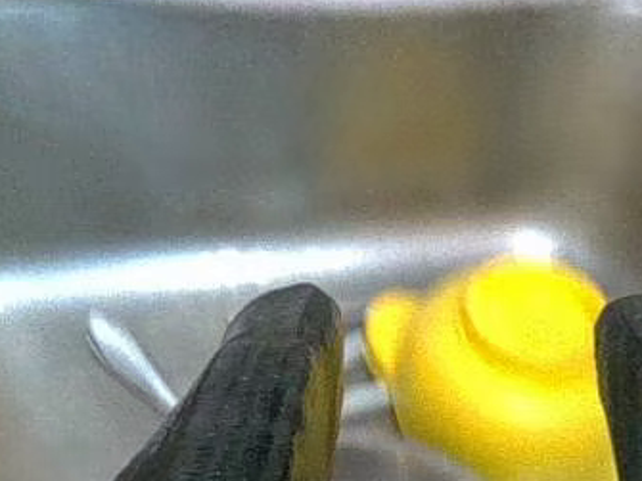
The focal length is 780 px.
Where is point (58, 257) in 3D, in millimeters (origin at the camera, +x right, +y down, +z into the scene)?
(-119, 8, 361)

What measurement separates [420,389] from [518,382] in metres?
0.041

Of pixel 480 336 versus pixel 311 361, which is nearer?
pixel 311 361

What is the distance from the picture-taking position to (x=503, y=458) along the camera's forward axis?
27.0 centimetres

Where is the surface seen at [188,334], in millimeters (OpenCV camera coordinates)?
(-61, 44, 363)

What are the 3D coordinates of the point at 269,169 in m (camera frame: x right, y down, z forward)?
(-0.023, -0.032, 0.354)

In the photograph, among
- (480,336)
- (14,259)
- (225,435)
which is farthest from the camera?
(14,259)

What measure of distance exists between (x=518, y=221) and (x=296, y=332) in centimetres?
31.8

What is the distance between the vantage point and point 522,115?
35.0cm

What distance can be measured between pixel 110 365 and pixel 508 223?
0.203m

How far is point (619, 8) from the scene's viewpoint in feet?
1.049

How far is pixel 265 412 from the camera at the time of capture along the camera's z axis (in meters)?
0.069

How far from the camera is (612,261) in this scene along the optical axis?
372 mm

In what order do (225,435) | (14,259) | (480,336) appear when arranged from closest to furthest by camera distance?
(225,435), (480,336), (14,259)

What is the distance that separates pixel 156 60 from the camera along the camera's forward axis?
31.5 centimetres

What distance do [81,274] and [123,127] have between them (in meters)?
0.077

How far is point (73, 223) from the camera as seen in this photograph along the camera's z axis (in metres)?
0.355

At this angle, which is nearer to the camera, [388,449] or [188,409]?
[188,409]

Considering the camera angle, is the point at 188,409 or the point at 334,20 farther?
the point at 334,20

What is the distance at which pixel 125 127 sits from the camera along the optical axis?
0.331 meters

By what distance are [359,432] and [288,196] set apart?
114 millimetres

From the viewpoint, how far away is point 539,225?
38.4 cm

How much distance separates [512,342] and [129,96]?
7.19 inches
